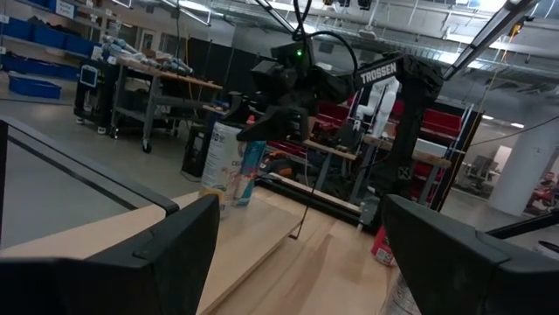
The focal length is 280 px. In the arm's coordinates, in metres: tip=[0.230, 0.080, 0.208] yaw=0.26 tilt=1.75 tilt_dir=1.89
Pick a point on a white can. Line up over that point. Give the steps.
White can: at (221, 166)
Where the gripper would land: below the image
Offset right in the image ~ -0.084 m
Offset up in the image ~ 0.327 m
Image right, in the arm's axes = (cos(yaw), sin(yaw)) = (cos(0.26), sin(0.26)) = (0.966, 0.257)
Image up, in the arm's axes = (-sin(yaw), cos(yaw)) = (-0.257, 0.966)
Move = offset right * image right + offset up * image up = -0.084 * (0.966, 0.257) + 0.327 * (-0.257, 0.966) = (-0.165, 0.294) m
New position = tip + move = (0.230, 0.080) + (-0.165, 0.294) = (0.065, 0.374) m
Length of the move = sqrt((-0.165)**2 + 0.294**2) = 0.337 m
Lined up to begin with (within 0.02 m)? 0.337 >= 0.02, so no
